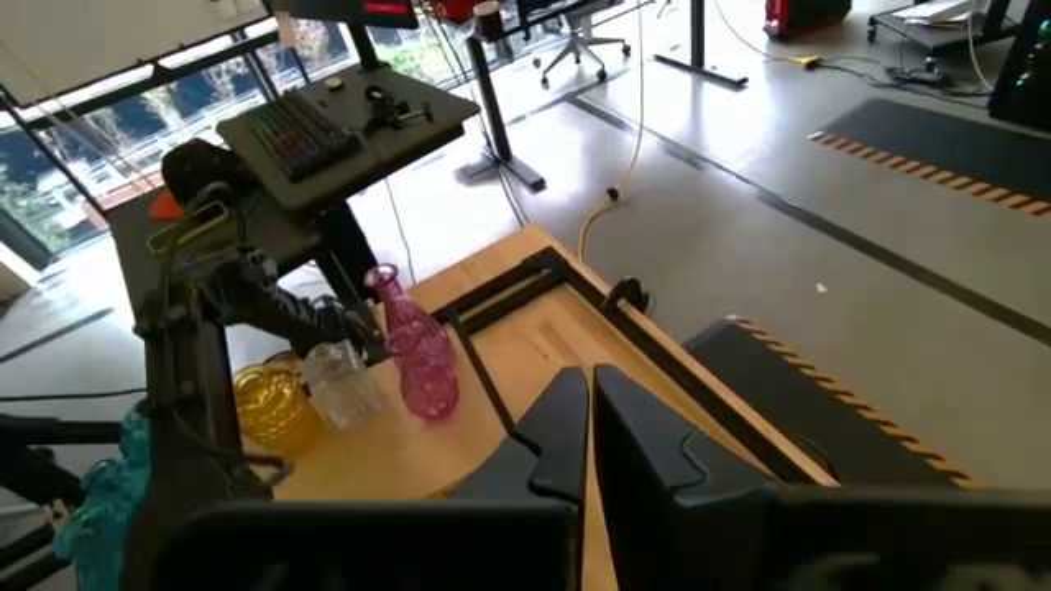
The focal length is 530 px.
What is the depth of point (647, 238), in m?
2.286
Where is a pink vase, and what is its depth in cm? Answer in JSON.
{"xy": [417, 339], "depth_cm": 50.9}
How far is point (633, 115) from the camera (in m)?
3.119
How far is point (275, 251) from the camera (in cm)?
102.0
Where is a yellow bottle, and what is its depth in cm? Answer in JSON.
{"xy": [279, 419], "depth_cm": 54.0}
